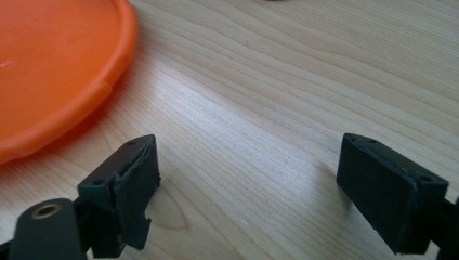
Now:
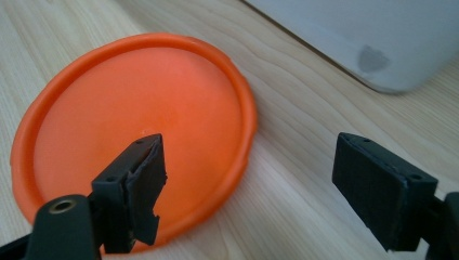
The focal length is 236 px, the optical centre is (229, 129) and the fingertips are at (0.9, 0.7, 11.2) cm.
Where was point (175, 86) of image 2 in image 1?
[54, 14]
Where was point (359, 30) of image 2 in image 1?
out of view
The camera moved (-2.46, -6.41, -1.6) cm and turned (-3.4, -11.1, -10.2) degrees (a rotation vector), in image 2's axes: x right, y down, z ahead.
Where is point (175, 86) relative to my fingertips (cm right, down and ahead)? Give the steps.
Match in image 1: (54, 14)
Lens distortion: small
Corrected for the turn = (54, 14) rotated by (3.4, 11.1, 10.2) degrees = (134, -14)
Parallax in y = -14 - 86 = -100 px
Pixels from centre = -14 - 129 = -143 px
Depth = (focal length * move down - pixels from centre * move ahead) / parallax = (236 * (-6.41) - (-143) * (-1.6)) / (-100) = (-1512.76 - 228.8) / (-100) = -1741.56 / (-100) = 17.4 cm
Right of the camera = (x - centre x) * depth / focal length = (175 - 229) * 17.4 / 236 = -4.0 cm
Down from the camera = (y - centre y) * depth / focal length = (86 - 129) * 17.4 / 236 = -3.2 cm
Offset = (right, down, depth) - fingertips = (-4.0, -3.2, 17.4) - (0.9, 0.7, 11.2) = (-4.9, -3.9, 6.2) cm
If I closed now, would that point be between the fingertips? no
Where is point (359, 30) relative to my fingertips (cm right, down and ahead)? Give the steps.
Match in image 1: out of view, so can't triangulate
Depth by eye ≈ 14.0 cm
Right of the camera = (x - centre x) * depth / focal length = (359 - 229) * 14.0 / 236 = 7.7 cm
Down from the camera = (y - centre y) * depth / focal length = (30 - 129) * 14.0 / 236 = -5.9 cm
Offset = (right, down, depth) - fingertips = (7.7, -5.9, 14.0) - (0.9, 0.7, 11.2) = (6.8, -6.6, 2.8) cm
If I closed now, would that point be between the fingertips? no
